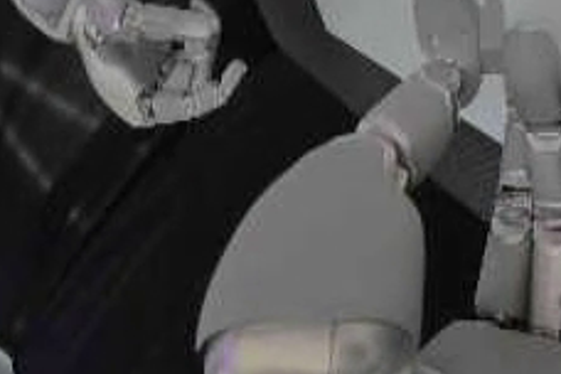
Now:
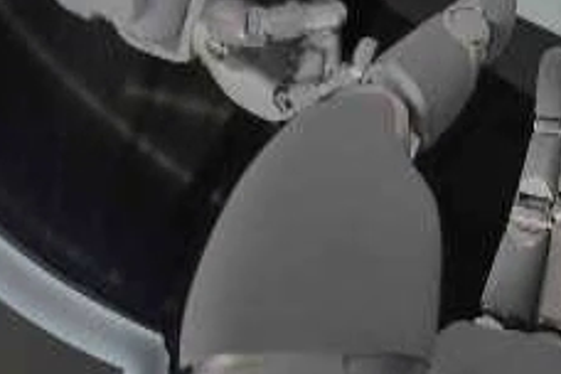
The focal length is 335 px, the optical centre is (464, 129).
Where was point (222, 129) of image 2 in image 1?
[89, 137]
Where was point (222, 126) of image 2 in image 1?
[90, 134]
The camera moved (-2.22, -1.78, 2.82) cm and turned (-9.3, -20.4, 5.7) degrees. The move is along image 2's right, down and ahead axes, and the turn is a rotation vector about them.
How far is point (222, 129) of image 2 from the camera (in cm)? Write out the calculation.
Match in image 1: (89, 137)
Lens distortion: too large to triangulate
Depth ≈ 135.9 cm
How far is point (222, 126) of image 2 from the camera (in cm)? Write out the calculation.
Match in image 1: (90, 134)
Lens distortion: too large to triangulate
Depth ≈ 135.2 cm
